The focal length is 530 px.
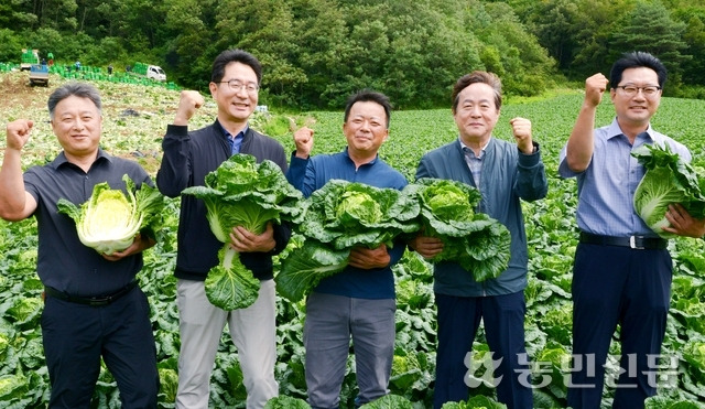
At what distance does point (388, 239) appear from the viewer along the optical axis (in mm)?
3137

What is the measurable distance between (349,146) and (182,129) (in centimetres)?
108

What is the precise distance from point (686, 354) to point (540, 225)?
480 cm

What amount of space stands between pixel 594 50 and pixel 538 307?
71.2 metres

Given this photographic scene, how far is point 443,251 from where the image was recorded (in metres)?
3.29

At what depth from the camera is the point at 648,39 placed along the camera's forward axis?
200 feet

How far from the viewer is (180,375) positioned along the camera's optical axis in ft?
11.3

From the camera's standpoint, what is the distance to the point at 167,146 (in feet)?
10.3

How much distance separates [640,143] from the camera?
11.6 feet

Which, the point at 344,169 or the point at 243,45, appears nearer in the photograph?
the point at 344,169

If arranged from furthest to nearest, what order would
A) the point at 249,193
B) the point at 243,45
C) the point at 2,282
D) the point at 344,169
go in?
the point at 243,45
the point at 2,282
the point at 344,169
the point at 249,193

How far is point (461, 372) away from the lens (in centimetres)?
353

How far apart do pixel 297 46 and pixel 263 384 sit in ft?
156

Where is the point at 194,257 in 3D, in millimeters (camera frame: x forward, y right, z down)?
(3361, -1006, 336)

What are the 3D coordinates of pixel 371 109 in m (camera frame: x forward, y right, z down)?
(3.47, 0.13, -0.62)

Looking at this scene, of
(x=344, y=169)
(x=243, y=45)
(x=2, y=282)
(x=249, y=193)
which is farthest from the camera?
(x=243, y=45)

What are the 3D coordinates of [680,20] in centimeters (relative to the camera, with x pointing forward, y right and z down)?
(6694, 4153, -2331)

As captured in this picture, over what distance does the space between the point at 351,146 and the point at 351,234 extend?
2.28ft

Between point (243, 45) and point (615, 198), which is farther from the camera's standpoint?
point (243, 45)

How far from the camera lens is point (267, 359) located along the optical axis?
3430 millimetres

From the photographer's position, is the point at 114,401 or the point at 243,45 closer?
the point at 114,401

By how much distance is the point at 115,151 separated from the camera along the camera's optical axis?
1745cm

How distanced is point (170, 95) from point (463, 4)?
51.7 metres
